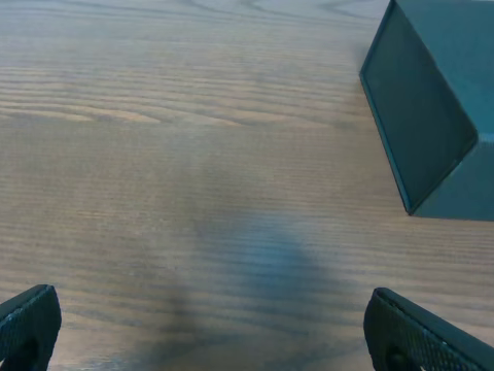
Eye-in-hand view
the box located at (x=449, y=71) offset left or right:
0.161 metres right
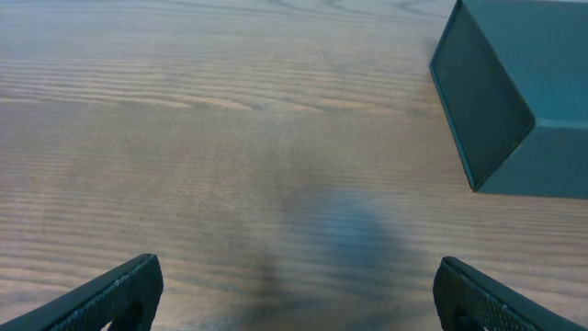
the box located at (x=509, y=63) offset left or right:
0.161 metres right
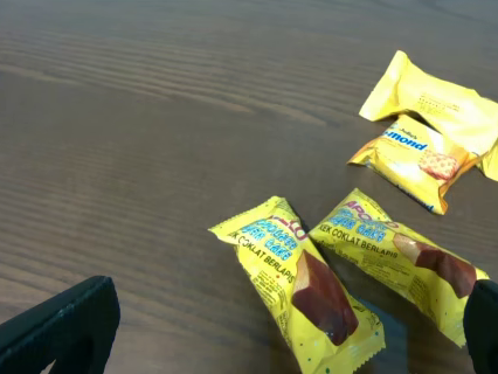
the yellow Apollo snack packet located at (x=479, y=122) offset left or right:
0.141 metres right
